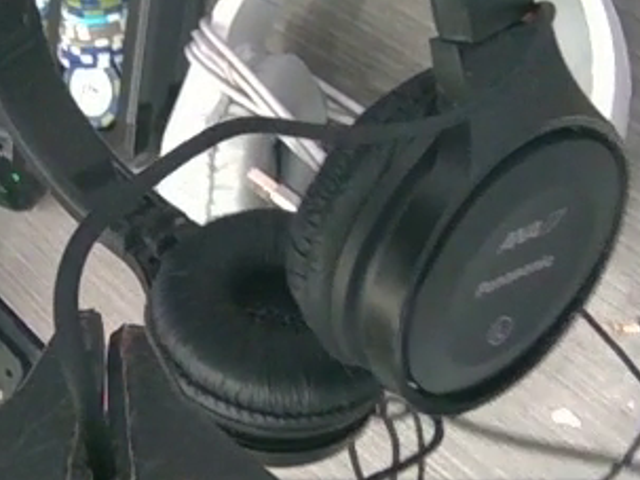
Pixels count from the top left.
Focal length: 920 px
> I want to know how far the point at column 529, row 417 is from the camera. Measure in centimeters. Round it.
Looks like 43 cm.
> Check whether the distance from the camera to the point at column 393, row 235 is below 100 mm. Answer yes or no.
no
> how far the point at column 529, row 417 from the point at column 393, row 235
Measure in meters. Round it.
0.27 m
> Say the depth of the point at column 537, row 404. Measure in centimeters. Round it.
Depth: 43 cm.
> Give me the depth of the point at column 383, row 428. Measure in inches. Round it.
18 in, roughly.
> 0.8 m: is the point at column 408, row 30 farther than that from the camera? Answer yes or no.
no
